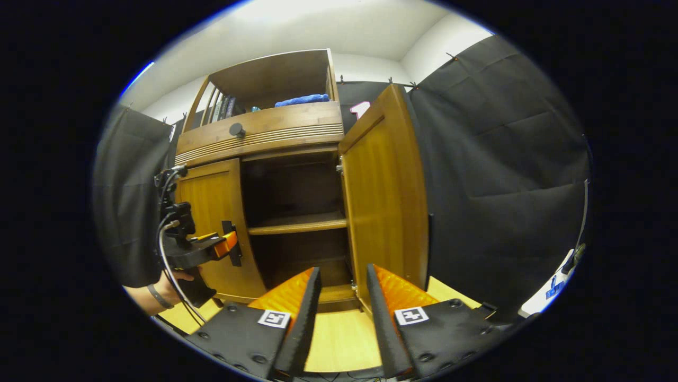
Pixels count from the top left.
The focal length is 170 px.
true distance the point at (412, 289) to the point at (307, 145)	39.7 cm
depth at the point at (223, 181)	35.1 cm
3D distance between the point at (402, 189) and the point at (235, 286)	52.2 cm
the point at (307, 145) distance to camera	39.9 cm
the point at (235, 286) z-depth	36.3 cm
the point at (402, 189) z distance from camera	18.0 cm
